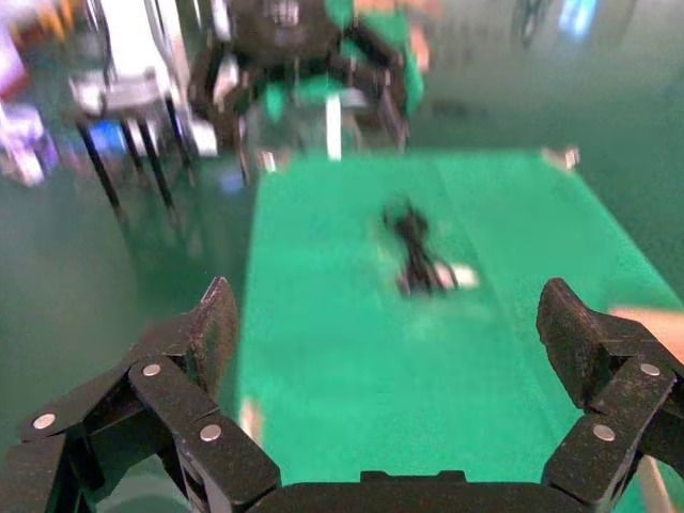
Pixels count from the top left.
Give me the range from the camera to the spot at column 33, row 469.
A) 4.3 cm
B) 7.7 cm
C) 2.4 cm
B) 7.7 cm
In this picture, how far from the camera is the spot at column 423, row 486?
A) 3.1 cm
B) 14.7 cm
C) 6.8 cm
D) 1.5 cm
C) 6.8 cm
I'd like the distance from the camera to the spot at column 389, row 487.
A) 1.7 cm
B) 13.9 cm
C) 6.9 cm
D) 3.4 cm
C) 6.9 cm
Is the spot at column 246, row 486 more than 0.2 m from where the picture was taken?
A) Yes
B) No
B) No
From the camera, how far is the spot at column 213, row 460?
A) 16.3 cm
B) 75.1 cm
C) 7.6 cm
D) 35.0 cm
C) 7.6 cm
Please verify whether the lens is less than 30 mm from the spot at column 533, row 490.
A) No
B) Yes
A) No
